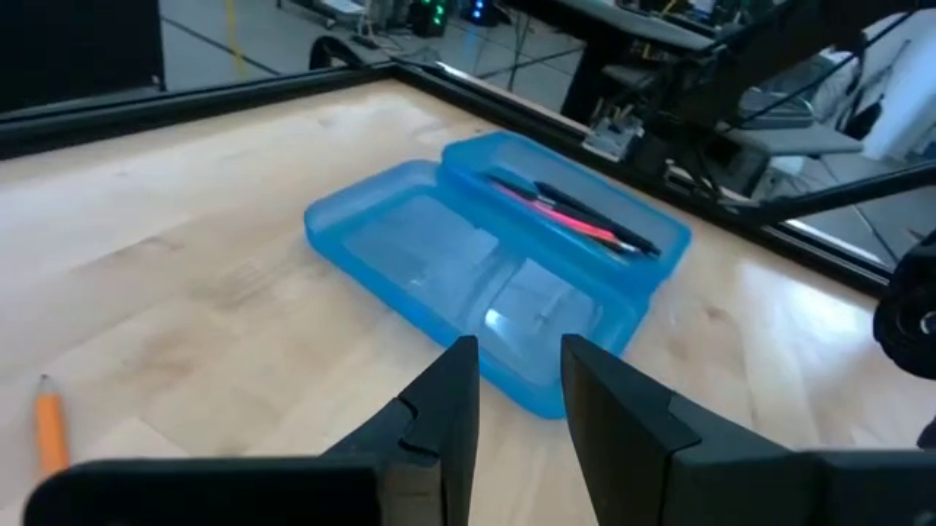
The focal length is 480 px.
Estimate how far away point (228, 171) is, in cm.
36.3
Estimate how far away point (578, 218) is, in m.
0.445
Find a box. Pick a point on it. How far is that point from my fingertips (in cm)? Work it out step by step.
Where the fingertips would meet: at (515, 351), depth ≈ 11.0 cm
Box: at (490, 263), depth ≈ 35.8 cm
Ahead = object depth - fingertip depth = 35.8 - 11.0 = 24.8 cm
Right of the fingertips ≈ 0.4 cm
Down from the fingertips ≈ -2.3 cm
Straight-line distance = √(ahead² + right² + down²) = √(24.8² + 0.4² + (-2.3)²) = 24.9 cm
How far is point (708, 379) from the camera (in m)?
0.332
